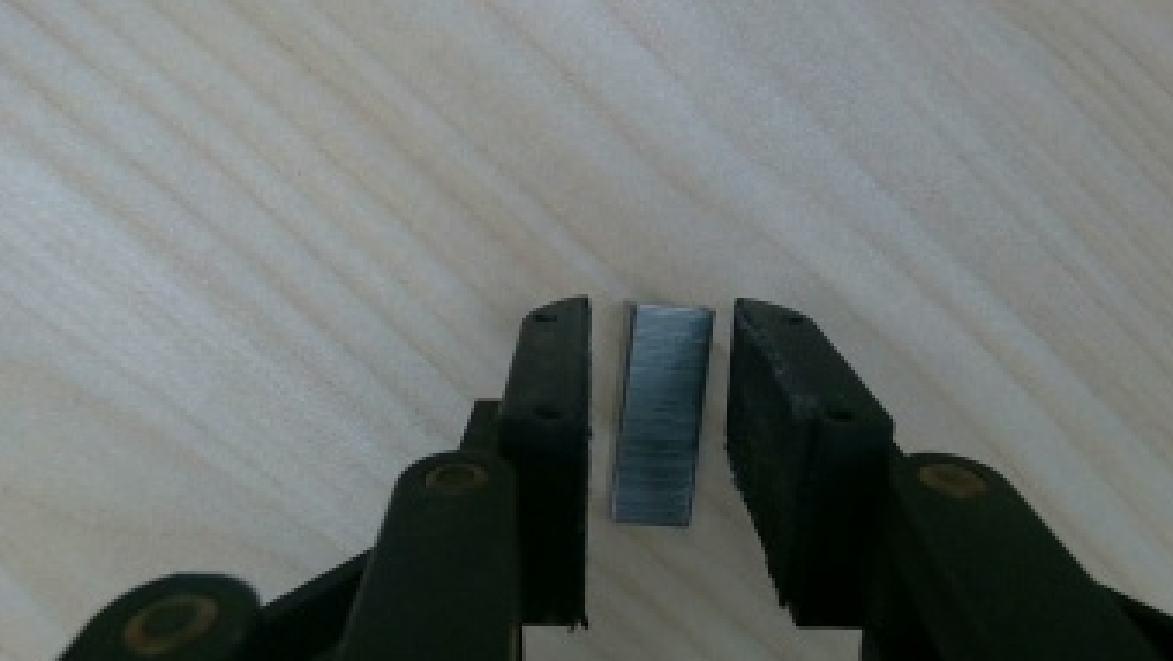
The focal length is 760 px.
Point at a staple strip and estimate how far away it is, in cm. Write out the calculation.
Position in the image: (662, 413)
Opposite edges: (619, 409), (701, 419)
Apparent size = √((701 - 619)² + (419 - 409)²) = 83 px
Actual size ≈ 1.1 cm
Depth = focal length · actual size / apparent size = 760 · 1.1 / 83 = 10.1 cm
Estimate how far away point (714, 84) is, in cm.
12.1
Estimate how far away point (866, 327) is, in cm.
12.6
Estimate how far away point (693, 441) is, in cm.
10.0
